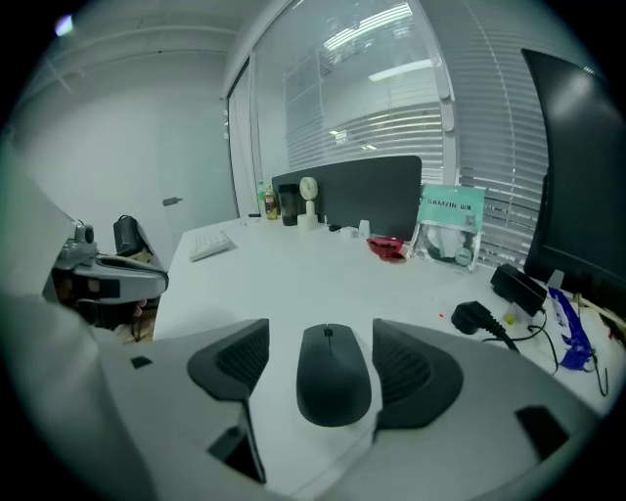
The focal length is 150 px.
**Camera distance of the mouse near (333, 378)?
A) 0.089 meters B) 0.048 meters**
A

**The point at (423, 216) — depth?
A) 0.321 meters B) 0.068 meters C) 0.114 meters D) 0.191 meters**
A

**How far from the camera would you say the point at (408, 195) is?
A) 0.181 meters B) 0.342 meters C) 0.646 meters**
B

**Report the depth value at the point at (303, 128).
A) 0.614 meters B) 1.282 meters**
A

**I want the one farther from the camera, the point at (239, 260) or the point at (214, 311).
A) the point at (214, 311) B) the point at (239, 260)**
B

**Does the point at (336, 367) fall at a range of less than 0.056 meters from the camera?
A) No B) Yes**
A

